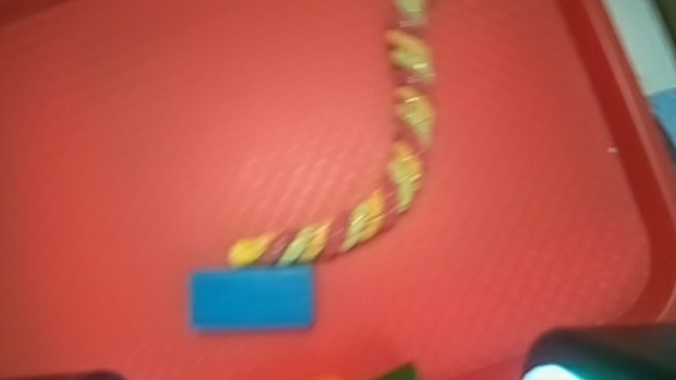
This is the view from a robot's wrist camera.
**Question:** What would the blue block seen at (234, 299) measure tip to tip? Tell me briefly.
**Answer:** The span of the blue block seen at (234, 299) along its longest direction is 6.1 centimetres.

**Question:** Before I do anything, I need to know how wide the blue block seen at (234, 299) is. Tell me briefly.
**Answer:** The blue block seen at (234, 299) has a width of 3.0 centimetres.

